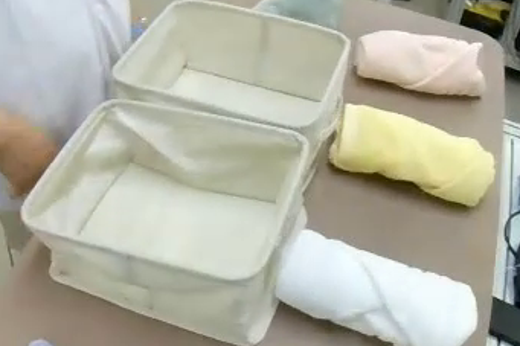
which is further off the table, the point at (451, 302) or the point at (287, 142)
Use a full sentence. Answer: Of the point at (451, 302) and the point at (287, 142), the point at (287, 142) is higher.
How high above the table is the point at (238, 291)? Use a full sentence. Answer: Measured up from the table, the point at (238, 291) is at 11.2 cm.
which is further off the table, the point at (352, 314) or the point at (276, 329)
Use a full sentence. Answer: The one that's higher is the point at (352, 314).
